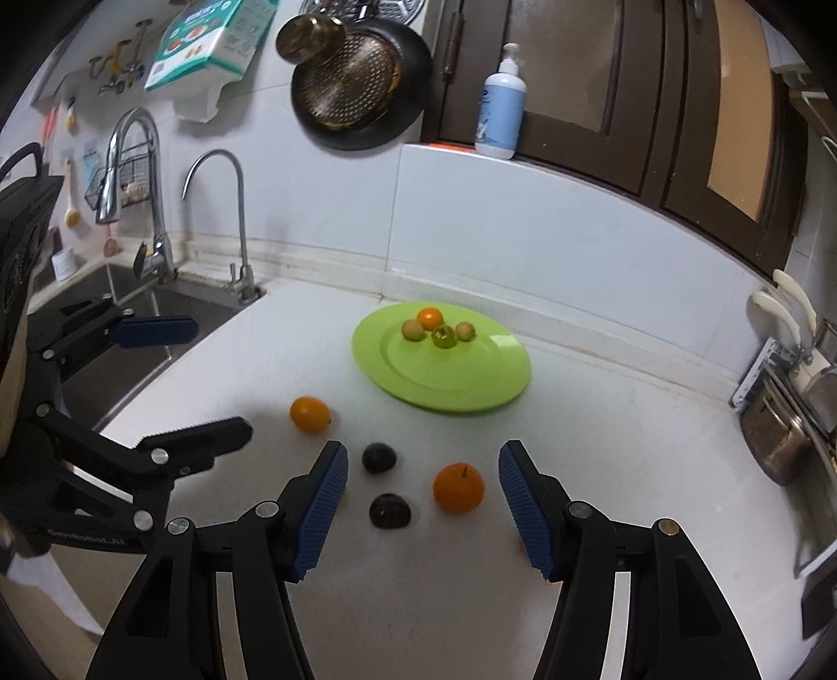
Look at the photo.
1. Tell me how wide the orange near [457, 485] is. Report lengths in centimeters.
3.9 cm
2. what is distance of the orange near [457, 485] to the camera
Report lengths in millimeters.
225 mm
